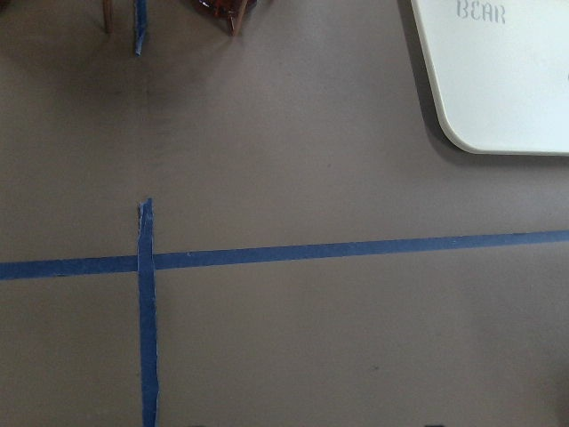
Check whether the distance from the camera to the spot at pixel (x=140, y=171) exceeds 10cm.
Yes.
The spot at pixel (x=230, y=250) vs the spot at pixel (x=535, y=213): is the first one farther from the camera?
No.
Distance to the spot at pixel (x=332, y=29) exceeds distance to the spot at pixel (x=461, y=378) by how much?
Roughly 5.3cm.
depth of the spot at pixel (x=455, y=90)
Roughly 37.1cm.
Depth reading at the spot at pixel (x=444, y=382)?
Roughly 29.5cm.
